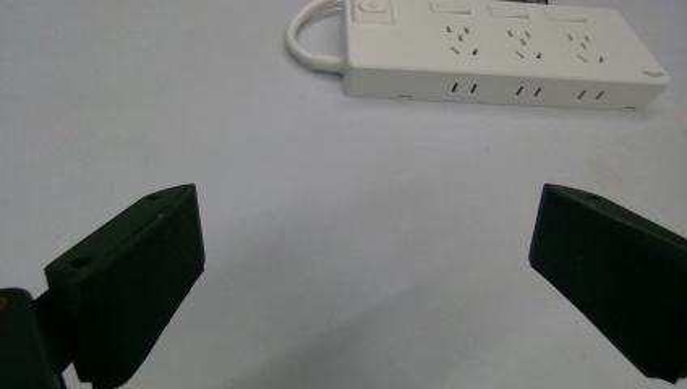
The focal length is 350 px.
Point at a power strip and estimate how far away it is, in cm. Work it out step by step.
Location: (494, 55)
Edges: (285, 40), (656, 59)
Apparent size = sqrt((656 - 285)**2 + (59 - 40)**2) = 371 px
Real size ~ 25.3 cm
Distance = focal length * real size / apparent size = 350 * 25.3 / 371 = 23.9 cm
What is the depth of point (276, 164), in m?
0.199
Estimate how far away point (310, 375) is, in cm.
14.5
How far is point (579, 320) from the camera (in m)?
0.165
